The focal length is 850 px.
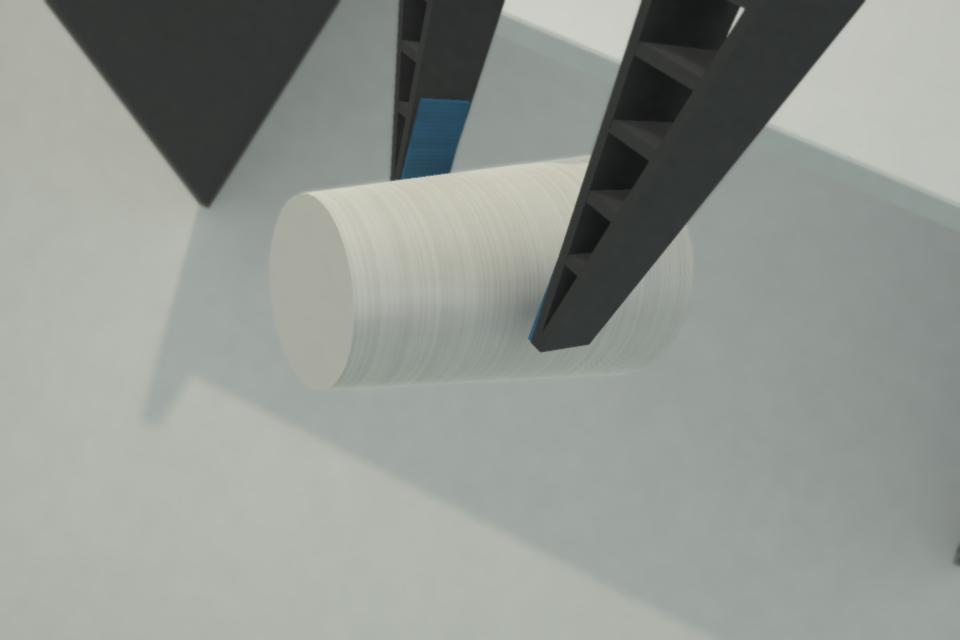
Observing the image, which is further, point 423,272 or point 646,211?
point 423,272

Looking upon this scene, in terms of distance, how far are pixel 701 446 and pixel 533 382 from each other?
0.289 metres

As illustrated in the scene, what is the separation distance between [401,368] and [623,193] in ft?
0.223

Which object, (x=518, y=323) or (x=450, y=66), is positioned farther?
(x=450, y=66)

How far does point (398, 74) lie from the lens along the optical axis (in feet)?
0.809

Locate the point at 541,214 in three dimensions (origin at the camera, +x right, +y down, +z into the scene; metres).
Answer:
(0.016, -0.028, 0.223)

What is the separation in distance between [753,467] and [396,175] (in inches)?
48.68

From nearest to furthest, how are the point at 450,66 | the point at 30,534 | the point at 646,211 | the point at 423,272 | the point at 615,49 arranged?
1. the point at 646,211
2. the point at 423,272
3. the point at 450,66
4. the point at 615,49
5. the point at 30,534

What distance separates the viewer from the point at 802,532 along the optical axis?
1.339 metres

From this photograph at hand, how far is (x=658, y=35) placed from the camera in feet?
0.559

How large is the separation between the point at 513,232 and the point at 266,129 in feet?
4.652

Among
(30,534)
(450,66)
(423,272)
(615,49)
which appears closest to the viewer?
(423,272)

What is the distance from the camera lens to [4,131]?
154.0 cm

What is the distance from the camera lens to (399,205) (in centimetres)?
20.8

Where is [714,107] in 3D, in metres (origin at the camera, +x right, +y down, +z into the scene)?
(0.044, -0.040, 0.162)

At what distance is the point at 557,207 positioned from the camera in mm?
227

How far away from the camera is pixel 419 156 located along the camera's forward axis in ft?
0.828

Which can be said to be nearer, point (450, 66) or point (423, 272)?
point (423, 272)

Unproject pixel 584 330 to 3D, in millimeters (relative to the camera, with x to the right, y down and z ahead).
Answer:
(26, 3, 212)

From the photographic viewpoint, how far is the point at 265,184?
1510 mm

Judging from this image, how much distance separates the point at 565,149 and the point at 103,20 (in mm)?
785

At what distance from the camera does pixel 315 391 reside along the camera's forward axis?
1404 mm

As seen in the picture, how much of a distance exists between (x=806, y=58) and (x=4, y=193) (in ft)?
5.332
